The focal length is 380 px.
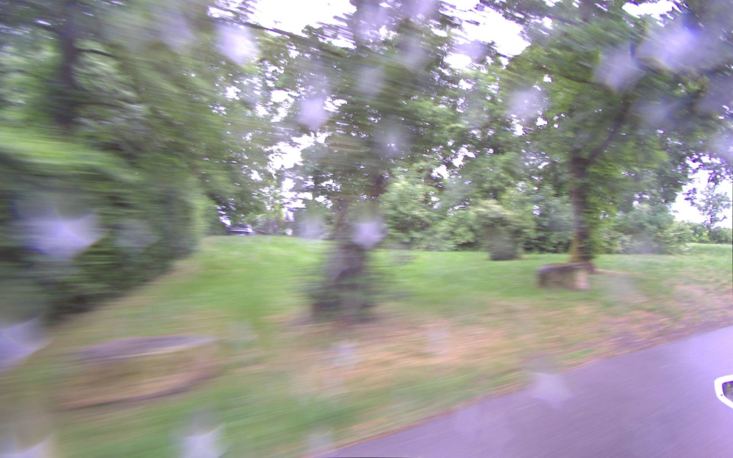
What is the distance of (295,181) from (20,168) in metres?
26.0

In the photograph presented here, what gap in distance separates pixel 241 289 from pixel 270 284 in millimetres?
592

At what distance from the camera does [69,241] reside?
5108 mm

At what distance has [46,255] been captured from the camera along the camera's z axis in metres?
4.57

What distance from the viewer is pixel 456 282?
788cm

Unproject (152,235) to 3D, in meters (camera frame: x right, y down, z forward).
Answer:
(-4.92, 0.08, 8.55)

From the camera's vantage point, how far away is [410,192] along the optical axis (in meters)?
17.9

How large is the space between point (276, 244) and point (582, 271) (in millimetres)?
12399

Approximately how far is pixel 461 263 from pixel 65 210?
899 cm

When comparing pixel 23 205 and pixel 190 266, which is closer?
pixel 23 205

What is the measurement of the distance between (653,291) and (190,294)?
29.1 ft

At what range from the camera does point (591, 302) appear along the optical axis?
6566 mm

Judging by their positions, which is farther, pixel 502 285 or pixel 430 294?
pixel 502 285

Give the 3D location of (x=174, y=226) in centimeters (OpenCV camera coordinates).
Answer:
(-557, -14, 1076)

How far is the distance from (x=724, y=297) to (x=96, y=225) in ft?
39.6

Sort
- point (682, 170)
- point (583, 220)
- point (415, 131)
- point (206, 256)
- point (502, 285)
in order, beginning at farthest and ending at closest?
point (682, 170) → point (206, 256) → point (583, 220) → point (502, 285) → point (415, 131)

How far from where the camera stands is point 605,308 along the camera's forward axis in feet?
20.6

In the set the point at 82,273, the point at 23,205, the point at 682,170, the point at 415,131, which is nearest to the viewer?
the point at 415,131

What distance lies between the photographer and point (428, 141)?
4140mm

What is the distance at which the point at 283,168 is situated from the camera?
3.43 meters

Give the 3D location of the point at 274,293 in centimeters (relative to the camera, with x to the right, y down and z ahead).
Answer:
(-173, 109, 690)

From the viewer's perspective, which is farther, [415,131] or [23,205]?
[23,205]

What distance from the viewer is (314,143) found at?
3635 mm
